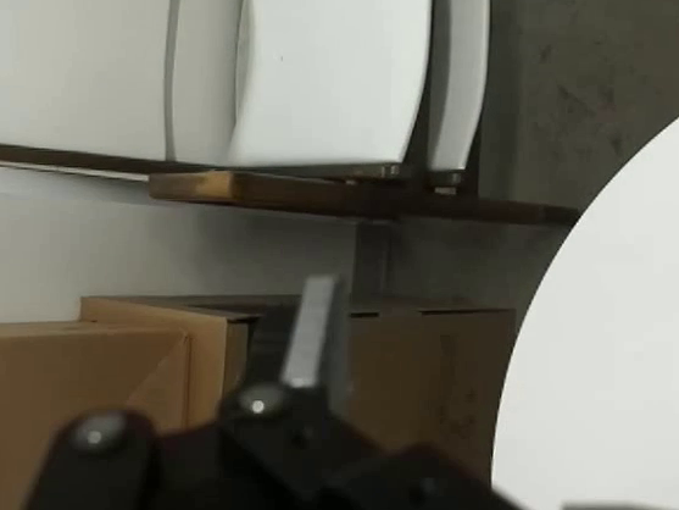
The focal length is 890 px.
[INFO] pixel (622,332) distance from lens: 884 mm
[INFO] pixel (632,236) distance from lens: 885 mm
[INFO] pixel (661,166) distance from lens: 873 mm
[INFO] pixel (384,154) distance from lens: 1570 mm
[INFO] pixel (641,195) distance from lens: 883 mm
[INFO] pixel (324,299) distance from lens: 149 mm
